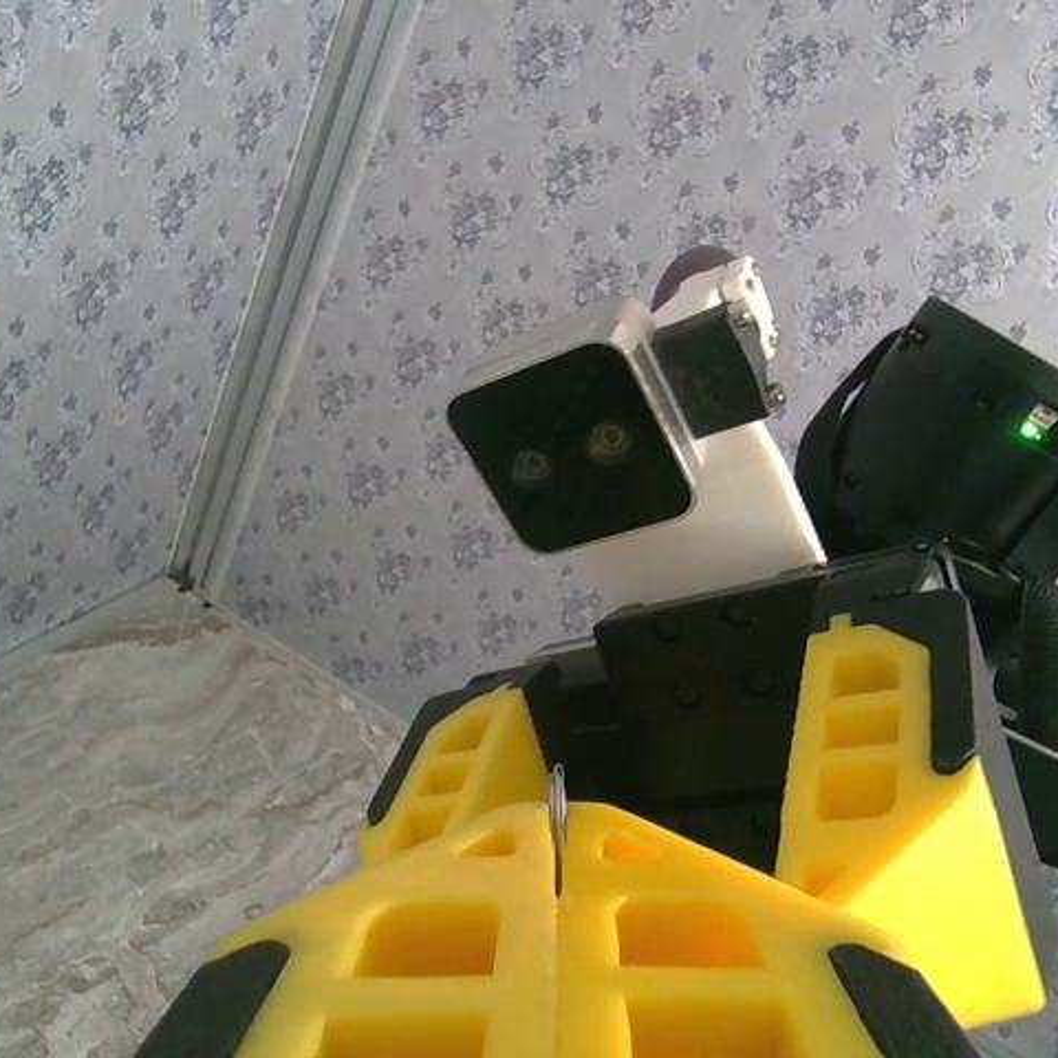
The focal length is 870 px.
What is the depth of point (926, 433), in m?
0.220
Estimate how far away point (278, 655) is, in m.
0.804
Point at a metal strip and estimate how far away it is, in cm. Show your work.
Position in the image: (316, 236)
Opposite edges: (255, 280), (316, 301)
Span in the image = sqrt((316 - 255)^2 + (301 - 280)^2) = 65 px
Physical span ≈ 5.3 cm
Distance = focal length * physical span / span in the image = 870 * 5.3 / 65 = 70.9 cm
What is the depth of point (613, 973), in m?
0.060
